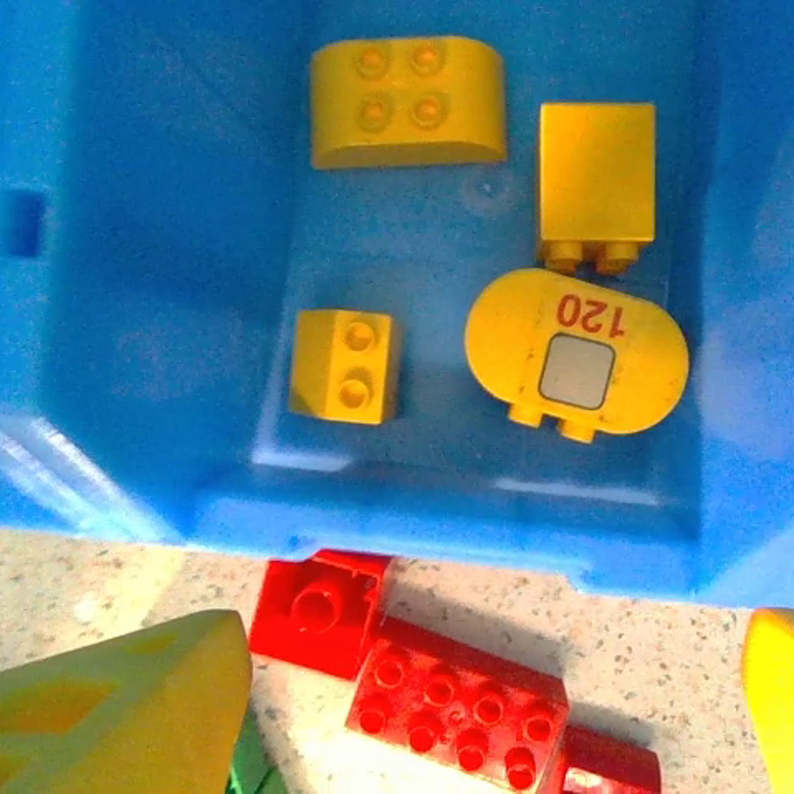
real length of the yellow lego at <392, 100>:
2.3 inches.
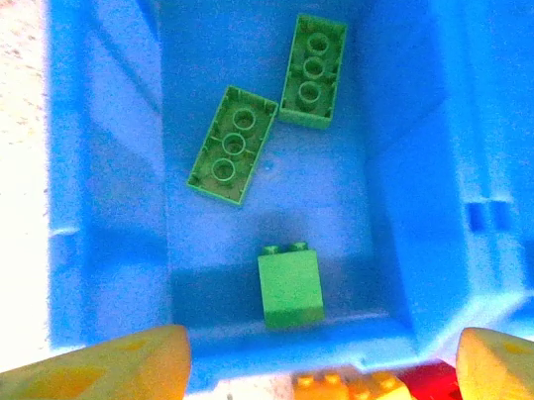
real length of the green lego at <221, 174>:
2.5 inches.
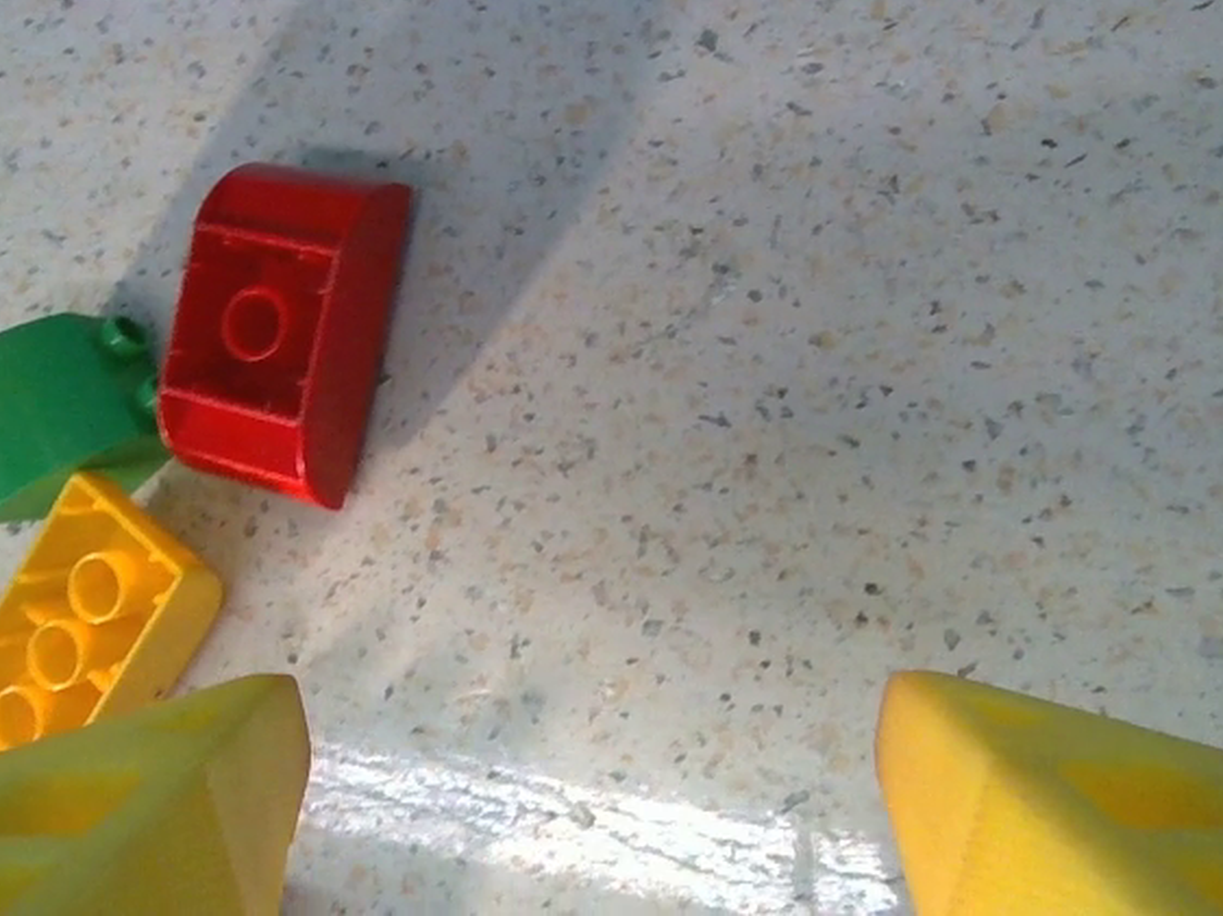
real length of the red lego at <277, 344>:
2.2 inches.
